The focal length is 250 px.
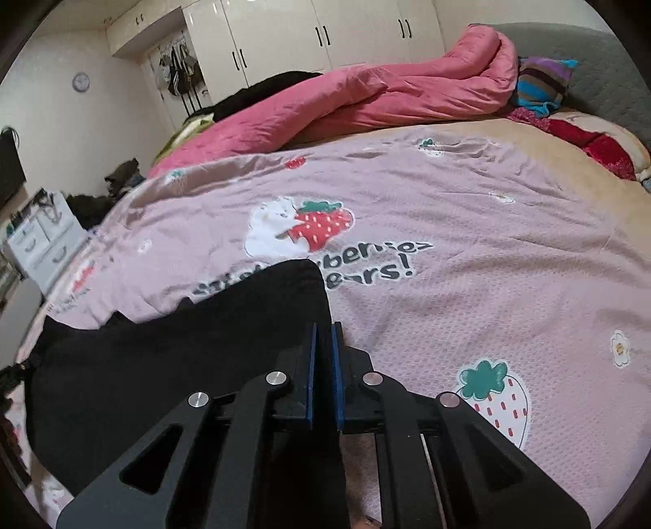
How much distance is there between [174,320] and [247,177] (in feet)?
1.313

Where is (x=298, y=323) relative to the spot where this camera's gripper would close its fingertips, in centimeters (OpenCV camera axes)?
(-1.7, -0.1, 2.4)

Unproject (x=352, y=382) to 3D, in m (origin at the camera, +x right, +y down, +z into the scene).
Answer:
(0.009, 0.038, 0.075)

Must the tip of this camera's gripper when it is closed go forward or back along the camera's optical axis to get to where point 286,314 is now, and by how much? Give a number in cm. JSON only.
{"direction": "forward", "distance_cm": 2.7}

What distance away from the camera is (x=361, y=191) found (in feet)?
1.110

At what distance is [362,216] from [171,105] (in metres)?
3.416

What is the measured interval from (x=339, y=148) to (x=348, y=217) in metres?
0.306

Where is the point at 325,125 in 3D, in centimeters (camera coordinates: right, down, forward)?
(0.5, -41.6, 64.7)

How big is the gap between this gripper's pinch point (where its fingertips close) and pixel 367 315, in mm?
68

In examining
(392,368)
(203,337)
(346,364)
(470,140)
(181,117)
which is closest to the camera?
(346,364)

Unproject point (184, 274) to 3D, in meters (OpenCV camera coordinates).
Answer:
(-0.184, 0.010, 0.295)

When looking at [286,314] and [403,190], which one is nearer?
[286,314]

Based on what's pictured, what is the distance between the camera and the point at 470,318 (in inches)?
6.29

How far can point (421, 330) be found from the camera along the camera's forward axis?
16.7cm

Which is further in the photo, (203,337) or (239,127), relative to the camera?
(239,127)

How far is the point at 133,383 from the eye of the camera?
0.159 m

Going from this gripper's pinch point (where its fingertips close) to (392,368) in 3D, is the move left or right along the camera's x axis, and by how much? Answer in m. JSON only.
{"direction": "right", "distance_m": 0.045}

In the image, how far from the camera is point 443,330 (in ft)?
0.530

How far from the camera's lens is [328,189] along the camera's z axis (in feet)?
1.213

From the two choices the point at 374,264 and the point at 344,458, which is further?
the point at 374,264

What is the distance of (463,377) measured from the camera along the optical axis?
0.134 meters

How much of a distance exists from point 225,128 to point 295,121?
22.1 centimetres

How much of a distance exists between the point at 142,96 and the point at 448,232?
3.572 metres

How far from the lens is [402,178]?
1.129 ft

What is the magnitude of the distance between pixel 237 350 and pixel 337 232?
0.169m

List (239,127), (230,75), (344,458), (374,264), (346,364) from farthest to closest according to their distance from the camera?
(230,75)
(239,127)
(374,264)
(344,458)
(346,364)

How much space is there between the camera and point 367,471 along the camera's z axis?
0.353 ft
